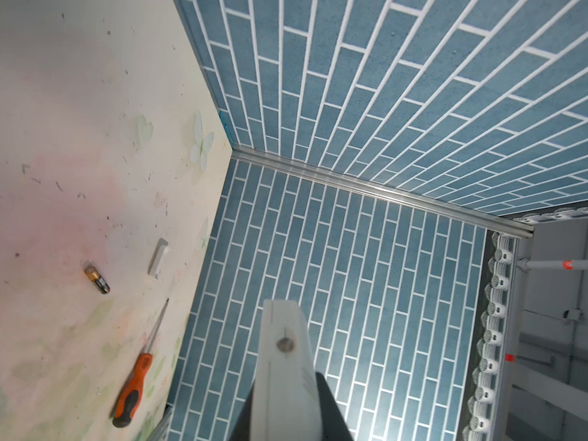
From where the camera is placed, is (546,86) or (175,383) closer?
(546,86)

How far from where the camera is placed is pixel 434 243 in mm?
776

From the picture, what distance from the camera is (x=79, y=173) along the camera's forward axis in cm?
23.1

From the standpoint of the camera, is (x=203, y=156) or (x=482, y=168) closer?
(x=203, y=156)

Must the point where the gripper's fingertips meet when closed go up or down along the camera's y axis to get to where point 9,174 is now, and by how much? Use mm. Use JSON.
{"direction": "up", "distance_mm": 89}

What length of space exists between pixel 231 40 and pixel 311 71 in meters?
0.132

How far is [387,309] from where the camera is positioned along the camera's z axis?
736 millimetres

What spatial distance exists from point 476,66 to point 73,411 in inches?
25.56

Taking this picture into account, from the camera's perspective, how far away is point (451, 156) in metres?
0.539

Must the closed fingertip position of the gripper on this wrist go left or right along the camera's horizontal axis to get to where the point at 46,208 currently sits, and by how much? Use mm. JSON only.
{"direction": "left", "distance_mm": 206}

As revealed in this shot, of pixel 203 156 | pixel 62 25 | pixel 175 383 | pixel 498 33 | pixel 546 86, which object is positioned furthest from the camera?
pixel 175 383

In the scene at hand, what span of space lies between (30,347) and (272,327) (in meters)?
0.275

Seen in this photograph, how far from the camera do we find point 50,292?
22.1 cm

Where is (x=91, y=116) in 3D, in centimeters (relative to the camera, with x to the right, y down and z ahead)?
(-19.0, -9.0, 23.4)

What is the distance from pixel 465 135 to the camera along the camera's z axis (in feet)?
1.543

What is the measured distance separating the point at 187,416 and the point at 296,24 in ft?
2.902

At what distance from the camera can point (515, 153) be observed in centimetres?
48.1

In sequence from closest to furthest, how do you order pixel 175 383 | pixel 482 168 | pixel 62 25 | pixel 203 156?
1. pixel 62 25
2. pixel 203 156
3. pixel 482 168
4. pixel 175 383

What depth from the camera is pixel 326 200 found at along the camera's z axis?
2.567 feet

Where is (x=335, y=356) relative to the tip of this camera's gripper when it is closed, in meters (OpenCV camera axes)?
(0.125, 0.319, 0.618)

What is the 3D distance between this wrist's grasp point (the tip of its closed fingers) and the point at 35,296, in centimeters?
25.3

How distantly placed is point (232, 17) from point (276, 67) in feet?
0.304

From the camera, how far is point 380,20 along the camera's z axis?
0.321m

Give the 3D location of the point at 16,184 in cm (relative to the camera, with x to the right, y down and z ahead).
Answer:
(-20.5, -2.5, 17.9)

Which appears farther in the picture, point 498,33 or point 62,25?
point 498,33

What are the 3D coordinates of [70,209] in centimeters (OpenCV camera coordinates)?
(-21.0, -0.9, 22.8)

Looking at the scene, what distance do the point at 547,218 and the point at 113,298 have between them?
1.012 m
